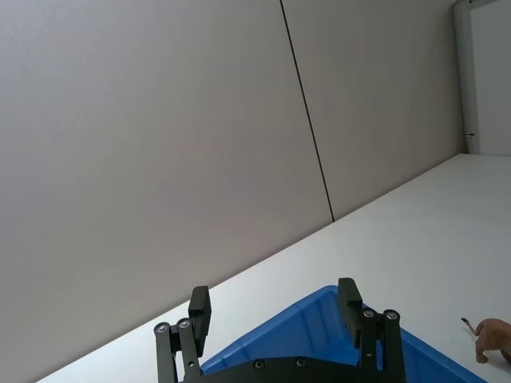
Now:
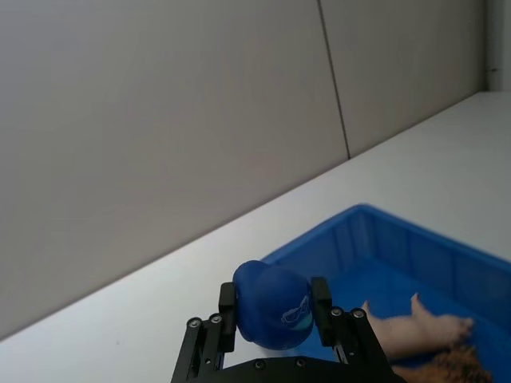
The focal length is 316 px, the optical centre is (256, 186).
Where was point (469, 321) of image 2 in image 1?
out of view
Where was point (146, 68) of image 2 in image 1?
[132, 143]
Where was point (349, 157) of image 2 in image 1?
[333, 219]
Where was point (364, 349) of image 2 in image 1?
on the gripper
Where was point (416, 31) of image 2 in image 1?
[394, 101]
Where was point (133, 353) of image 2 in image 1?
out of view
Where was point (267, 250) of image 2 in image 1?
[244, 323]
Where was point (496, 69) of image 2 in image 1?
[473, 134]
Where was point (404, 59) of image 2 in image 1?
[384, 126]
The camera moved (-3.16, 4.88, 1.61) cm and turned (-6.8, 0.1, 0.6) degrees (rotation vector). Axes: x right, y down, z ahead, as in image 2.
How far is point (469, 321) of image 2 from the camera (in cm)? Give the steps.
Same point in image 1: out of view, so can't triangulate
Estimated depth ≈ 25.4 cm
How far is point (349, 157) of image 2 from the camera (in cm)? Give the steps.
Same point in image 1: (333, 219)
Lens distortion: small
With the camera's turn undone = (333, 219) rotated by (6.8, -0.1, -0.6) degrees = (332, 181)
Disparity in y = 181 - 157 = 24 px
Pixels from centre = 181 - 186 = -5 px
Depth = (focal length * move down - pixels from centre * move ahead) / disparity = (316 * 4.88 - (-5) * 1.61) / 24 = (1542.08 - (-8.05)) / 24 = 1550.13 / 24 = 64.6 cm
